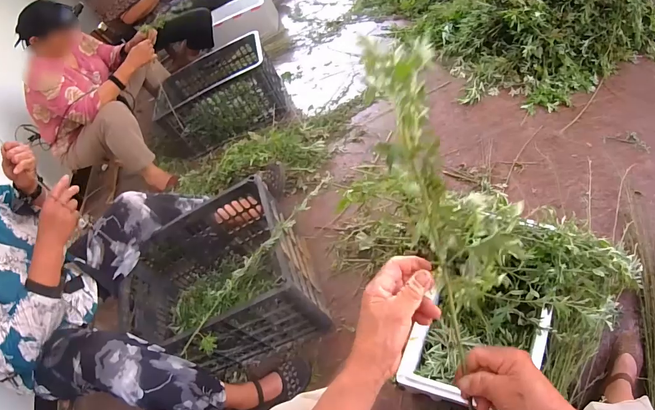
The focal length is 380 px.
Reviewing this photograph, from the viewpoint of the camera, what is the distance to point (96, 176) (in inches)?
72.06

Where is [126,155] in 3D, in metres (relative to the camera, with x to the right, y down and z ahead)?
(-0.738, -0.206, 1.275)

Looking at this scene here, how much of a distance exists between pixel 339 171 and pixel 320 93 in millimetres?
445

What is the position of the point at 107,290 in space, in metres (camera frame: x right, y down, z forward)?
(-0.585, 0.206, 0.875)

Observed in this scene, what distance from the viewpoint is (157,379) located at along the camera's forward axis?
612mm

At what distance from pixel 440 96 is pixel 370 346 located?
3.740 feet

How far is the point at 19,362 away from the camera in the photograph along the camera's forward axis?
1.594 feet

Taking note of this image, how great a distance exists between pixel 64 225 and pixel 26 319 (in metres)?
0.191

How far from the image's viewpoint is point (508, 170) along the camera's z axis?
1039mm

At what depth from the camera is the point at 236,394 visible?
765 millimetres

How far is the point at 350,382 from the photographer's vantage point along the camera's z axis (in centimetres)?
33.9

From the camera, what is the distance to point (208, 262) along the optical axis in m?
1.096

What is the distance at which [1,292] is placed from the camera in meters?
0.526

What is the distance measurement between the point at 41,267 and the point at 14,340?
0.147m

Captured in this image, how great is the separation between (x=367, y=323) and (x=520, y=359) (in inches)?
6.49

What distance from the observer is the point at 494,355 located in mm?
344

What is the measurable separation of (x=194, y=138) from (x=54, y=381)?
109.8 cm

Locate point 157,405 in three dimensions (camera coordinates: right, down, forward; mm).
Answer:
(-333, 378, 615)
